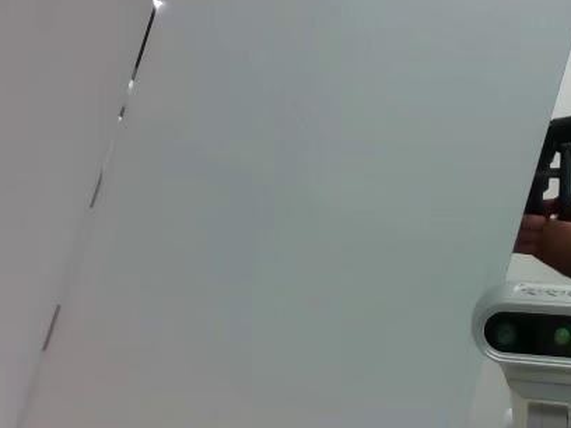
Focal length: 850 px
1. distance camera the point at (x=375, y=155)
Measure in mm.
794 mm.
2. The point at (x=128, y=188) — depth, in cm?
81.3 cm.
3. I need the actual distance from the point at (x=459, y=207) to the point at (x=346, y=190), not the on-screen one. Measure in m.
0.107 m.
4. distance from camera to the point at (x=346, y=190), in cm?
79.5 cm.
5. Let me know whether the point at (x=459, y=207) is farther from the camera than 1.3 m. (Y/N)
N.
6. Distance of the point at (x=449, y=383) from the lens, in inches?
30.5 in.
